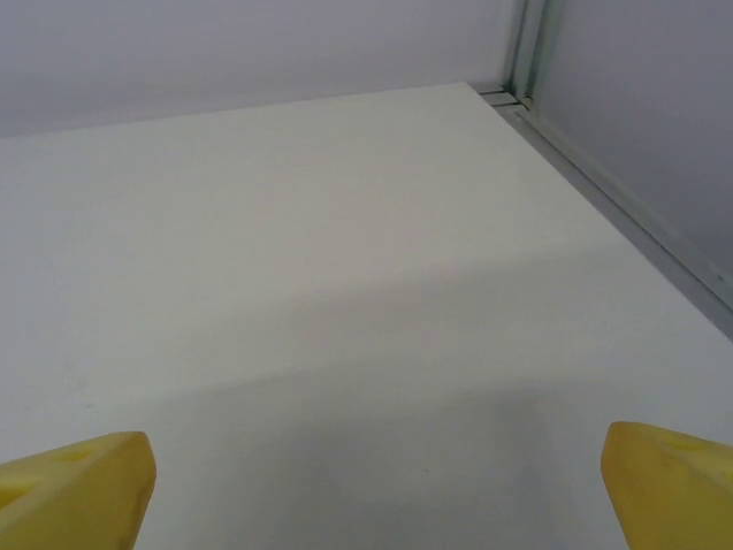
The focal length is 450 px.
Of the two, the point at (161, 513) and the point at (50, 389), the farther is the point at (50, 389).
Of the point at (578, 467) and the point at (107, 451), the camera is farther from the point at (578, 467).
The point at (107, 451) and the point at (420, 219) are 0.208 metres apart.
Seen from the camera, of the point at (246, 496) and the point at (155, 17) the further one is the point at (155, 17).
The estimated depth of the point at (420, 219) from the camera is 0.263 metres.
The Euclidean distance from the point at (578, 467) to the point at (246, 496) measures 0.120 metres.
